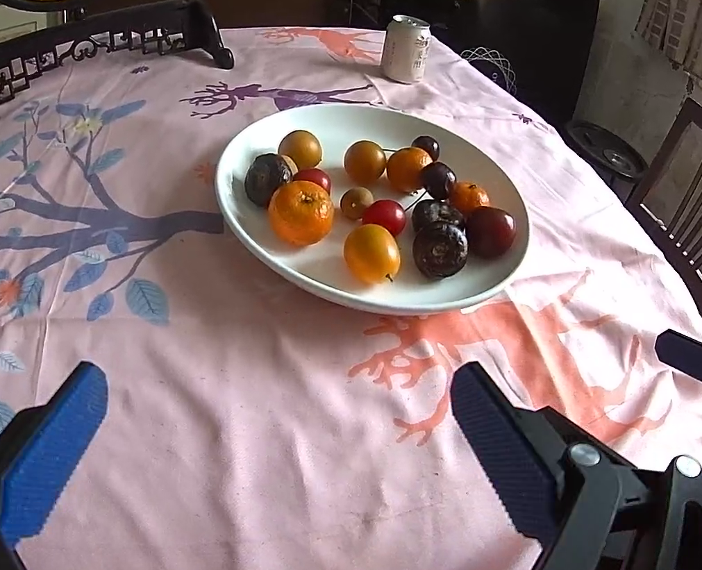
Q1. Which one's further back, the wrinkled dark passion fruit at column 265, row 178 or the pink tablecloth at column 207, row 462?
(a) the wrinkled dark passion fruit
(b) the pink tablecloth
A1. a

Q2. Which one's further back, the pale drink can at column 407, row 48 or the smooth orange fruit at column 371, row 254?
(a) the pale drink can
(b) the smooth orange fruit
A2. a

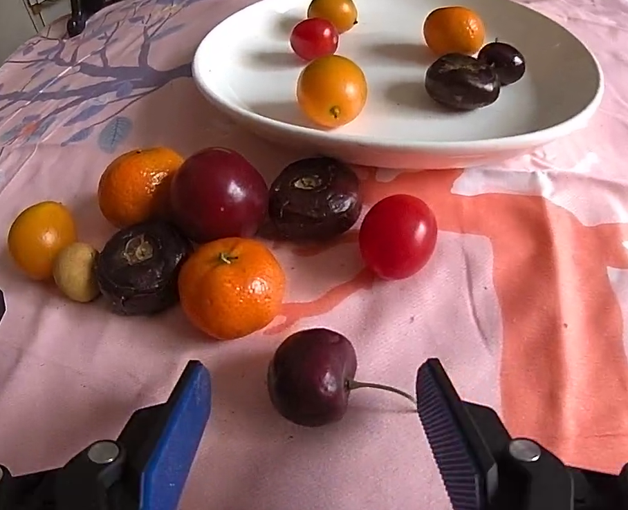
Q3. Which one's further back, point column 516, row 30 or the cherry at column 312, row 378?
(a) point column 516, row 30
(b) the cherry at column 312, row 378
A3. a

Q4. Which one's further back, point column 21, row 1 or point column 233, row 332?
(a) point column 21, row 1
(b) point column 233, row 332
A4. a

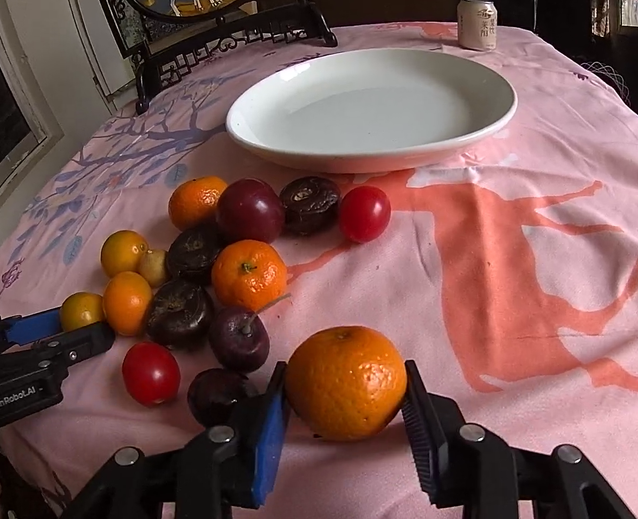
Q5. Which one's further back, the round orange mandarin at column 346, row 383 or point column 111, row 64?
(a) point column 111, row 64
(b) the round orange mandarin at column 346, row 383
A5. a

Q6. Which one's further back, point column 130, row 130 or point column 327, row 413?
(a) point column 130, row 130
(b) point column 327, row 413
A6. a

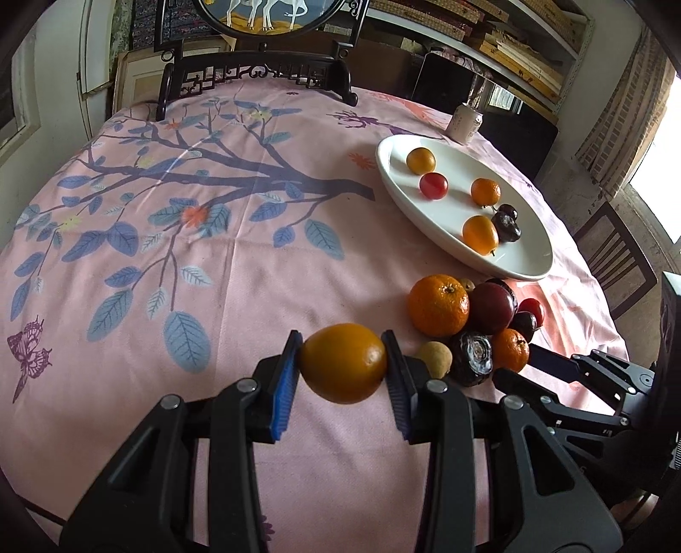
Q7. Which one's further back, point column 175, row 169 or the pink tablecloth at column 213, row 272?
(a) the pink tablecloth at column 213, row 272
(b) point column 175, row 169
A7. b

Q8. Which one's further back, point column 367, row 445 or the yellow-orange fruit at column 343, row 363?
(a) the yellow-orange fruit at column 343, row 363
(b) point column 367, row 445
A8. b

